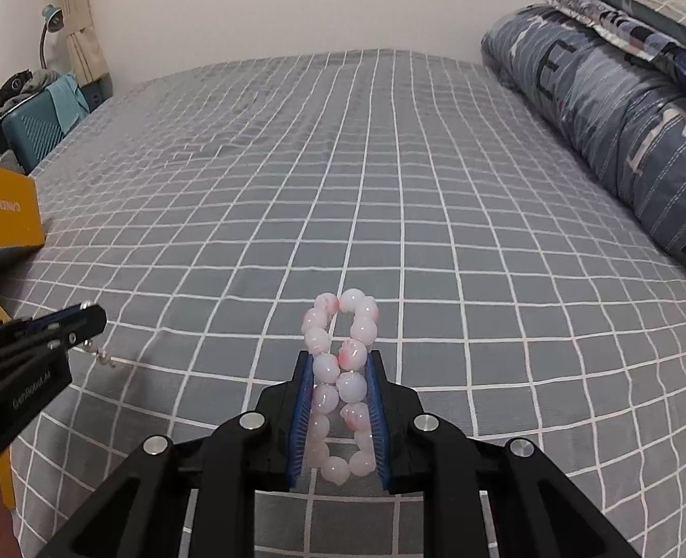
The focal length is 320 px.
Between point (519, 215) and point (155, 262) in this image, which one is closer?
point (155, 262)

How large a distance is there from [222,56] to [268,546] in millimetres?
1231

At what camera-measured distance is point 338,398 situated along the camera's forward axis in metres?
0.114

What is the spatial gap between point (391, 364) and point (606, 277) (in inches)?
10.22

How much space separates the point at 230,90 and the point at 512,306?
856 millimetres

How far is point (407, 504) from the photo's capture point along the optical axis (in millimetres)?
146

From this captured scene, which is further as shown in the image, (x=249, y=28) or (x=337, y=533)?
(x=249, y=28)

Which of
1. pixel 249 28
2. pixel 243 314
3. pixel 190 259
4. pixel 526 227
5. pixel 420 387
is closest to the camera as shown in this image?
pixel 420 387

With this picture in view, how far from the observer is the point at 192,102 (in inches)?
27.65

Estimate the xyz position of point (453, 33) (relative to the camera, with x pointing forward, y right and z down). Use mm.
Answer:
(737, 351, -786)

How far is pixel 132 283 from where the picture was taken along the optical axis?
0.271 meters

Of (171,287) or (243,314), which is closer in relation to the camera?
(243,314)

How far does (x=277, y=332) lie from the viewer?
23.1 centimetres

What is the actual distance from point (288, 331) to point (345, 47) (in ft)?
3.239

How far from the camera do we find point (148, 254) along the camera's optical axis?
303mm

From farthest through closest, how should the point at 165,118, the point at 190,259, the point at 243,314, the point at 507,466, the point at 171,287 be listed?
the point at 165,118 → the point at 190,259 → the point at 171,287 → the point at 243,314 → the point at 507,466

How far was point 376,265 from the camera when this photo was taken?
28.0 centimetres

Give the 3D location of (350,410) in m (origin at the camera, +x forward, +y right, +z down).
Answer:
(0.110, 0.003, 0.049)

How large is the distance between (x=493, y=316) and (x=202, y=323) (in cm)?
23.5

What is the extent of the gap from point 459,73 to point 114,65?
51.23 inches

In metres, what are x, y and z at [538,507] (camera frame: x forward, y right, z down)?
(0.041, 0.039, 0.045)

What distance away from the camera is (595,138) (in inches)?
14.97

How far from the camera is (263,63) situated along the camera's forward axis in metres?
0.817
